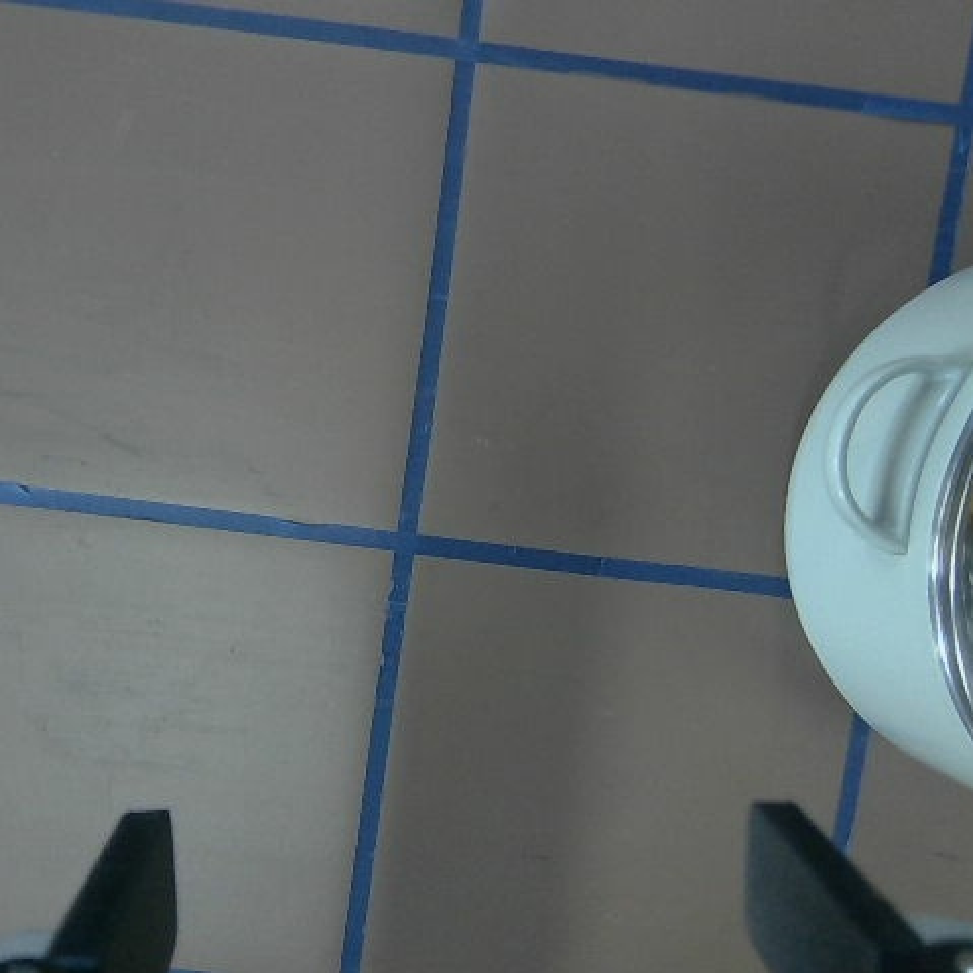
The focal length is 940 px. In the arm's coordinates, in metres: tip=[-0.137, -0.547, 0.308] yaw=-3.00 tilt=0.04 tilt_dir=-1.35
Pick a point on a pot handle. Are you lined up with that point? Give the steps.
Pot handle: at (939, 374)
Where the gripper would land: (406, 565)
Offset right in the image ≈ 0.198 m
Offset up in the image ≈ 0.087 m
Image right, in the arm's axes = (cos(yaw), sin(yaw)) = (cos(-3.00), sin(-3.00)) = (-0.990, -0.141)
Image up, in the arm's axes = (-sin(yaw), cos(yaw)) = (0.141, -0.990)
Move = offset right × image right + offset up × image up = 0.198 × (-0.990, -0.141) + 0.087 × (0.141, -0.990) = (-0.184, -0.114) m
New position = tip + move = (-0.137, -0.547) + (-0.184, -0.114) = (-0.321, -0.661) m
Length of the move = √((-0.184)² + (-0.114)²) = 0.216 m
Lined up (within 0.02 m)? 0.216 ≥ 0.02, so no
